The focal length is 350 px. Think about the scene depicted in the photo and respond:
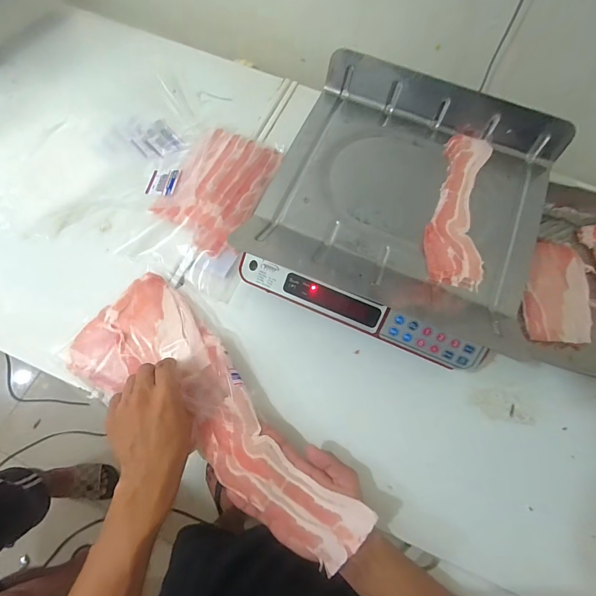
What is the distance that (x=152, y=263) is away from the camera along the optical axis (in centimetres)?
53.5

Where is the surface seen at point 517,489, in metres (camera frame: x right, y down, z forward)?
(0.278, 0.243, 0.447)

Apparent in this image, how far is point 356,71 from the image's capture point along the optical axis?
1.652ft

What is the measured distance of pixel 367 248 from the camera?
1.471 feet

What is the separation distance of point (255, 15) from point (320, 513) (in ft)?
2.860

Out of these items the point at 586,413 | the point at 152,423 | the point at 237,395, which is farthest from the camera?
the point at 586,413

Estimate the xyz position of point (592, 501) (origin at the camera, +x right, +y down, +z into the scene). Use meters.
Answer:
(0.374, 0.259, 0.448)

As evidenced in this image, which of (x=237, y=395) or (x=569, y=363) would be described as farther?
(x=569, y=363)

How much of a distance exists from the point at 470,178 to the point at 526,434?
35.5 centimetres

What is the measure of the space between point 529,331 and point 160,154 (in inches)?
25.47

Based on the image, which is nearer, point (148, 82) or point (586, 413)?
point (586, 413)

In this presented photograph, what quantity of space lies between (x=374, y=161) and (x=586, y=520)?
0.537 metres

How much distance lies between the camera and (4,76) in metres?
0.651

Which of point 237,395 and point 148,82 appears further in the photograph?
point 148,82

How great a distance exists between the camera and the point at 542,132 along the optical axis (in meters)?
0.470

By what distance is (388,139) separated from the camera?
0.513 metres

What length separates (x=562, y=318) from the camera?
519 millimetres

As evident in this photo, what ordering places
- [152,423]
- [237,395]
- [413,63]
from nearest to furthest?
[152,423], [237,395], [413,63]

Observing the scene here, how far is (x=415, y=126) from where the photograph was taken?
52.1 cm

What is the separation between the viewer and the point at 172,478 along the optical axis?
1.212ft

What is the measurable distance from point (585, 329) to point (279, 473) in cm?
47.8

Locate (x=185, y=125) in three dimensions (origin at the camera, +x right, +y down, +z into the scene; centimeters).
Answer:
(-19.7, -30.3, 62.0)

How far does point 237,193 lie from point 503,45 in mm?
466
